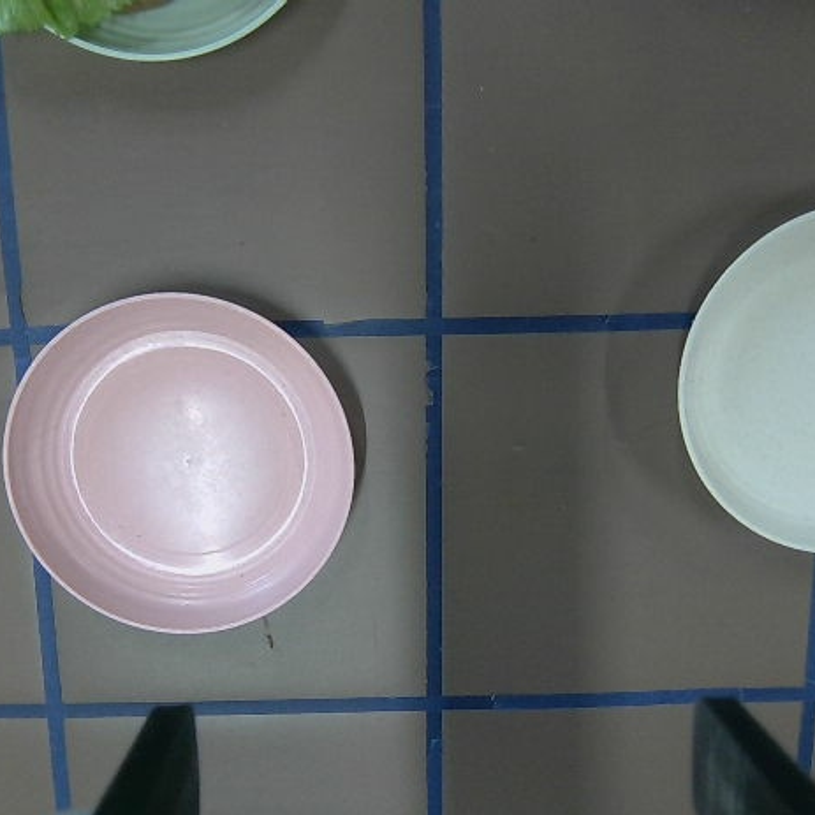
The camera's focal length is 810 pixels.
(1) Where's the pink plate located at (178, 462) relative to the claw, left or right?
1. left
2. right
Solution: 1
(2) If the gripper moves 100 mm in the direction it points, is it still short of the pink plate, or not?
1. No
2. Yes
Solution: 2
